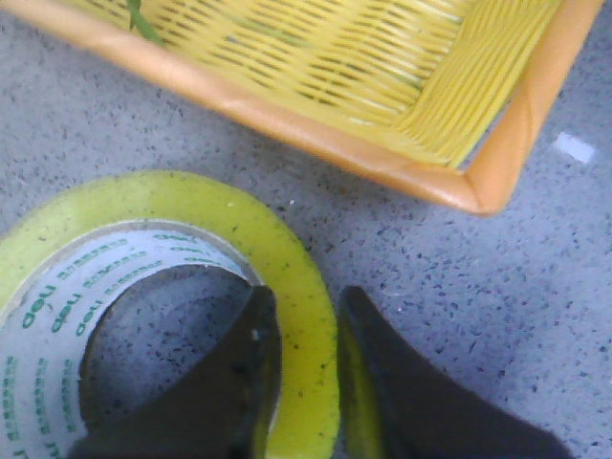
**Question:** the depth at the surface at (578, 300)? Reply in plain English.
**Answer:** The surface at (578, 300) appears at a camera distance of 18.1 centimetres.

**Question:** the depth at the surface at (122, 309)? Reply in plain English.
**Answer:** The surface at (122, 309) appears at a camera distance of 18.0 centimetres.

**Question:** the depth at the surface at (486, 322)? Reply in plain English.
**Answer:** The surface at (486, 322) appears at a camera distance of 17.8 centimetres.

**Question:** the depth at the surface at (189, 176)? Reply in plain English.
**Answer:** The surface at (189, 176) appears at a camera distance of 13.3 centimetres.

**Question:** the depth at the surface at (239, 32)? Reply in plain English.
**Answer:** The surface at (239, 32) appears at a camera distance of 21.5 centimetres.

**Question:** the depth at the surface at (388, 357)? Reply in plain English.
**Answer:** The surface at (388, 357) appears at a camera distance of 8.0 centimetres.

